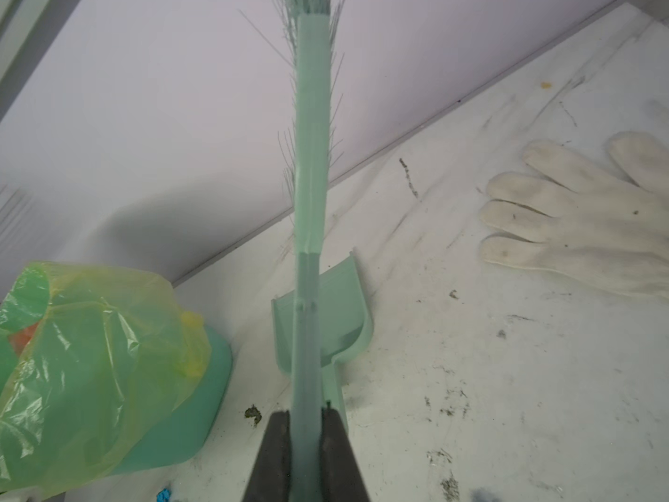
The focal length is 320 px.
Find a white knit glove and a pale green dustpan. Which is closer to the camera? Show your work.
White knit glove: pixel (651, 236), depth ≈ 26.1 cm
Pale green dustpan: pixel (346, 322), depth ≈ 40.8 cm
Compare the depths: 26.1 < 40.8
Closer to the camera: white knit glove
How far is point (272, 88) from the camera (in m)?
0.404
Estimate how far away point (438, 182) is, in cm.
40.3
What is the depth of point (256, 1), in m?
0.327
